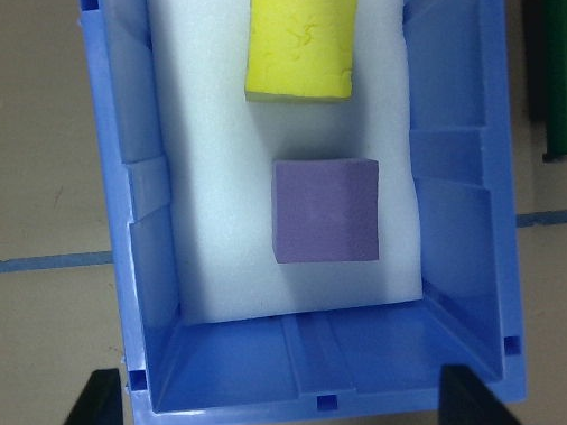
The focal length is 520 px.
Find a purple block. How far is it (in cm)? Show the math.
Pixel: (324, 199)
Edges: (272, 211), (377, 211)
Size in the image = 377 - 272 = 105 px
Physical size: about 6.0 cm
Depth = focal length * physical size / size in the image = 520 * 6.0 / 105 = 29.7 cm
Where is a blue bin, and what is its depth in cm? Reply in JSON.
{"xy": [369, 360], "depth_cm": 30.3}
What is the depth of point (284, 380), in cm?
29.0
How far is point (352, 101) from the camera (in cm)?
35.9
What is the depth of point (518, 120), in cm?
38.1
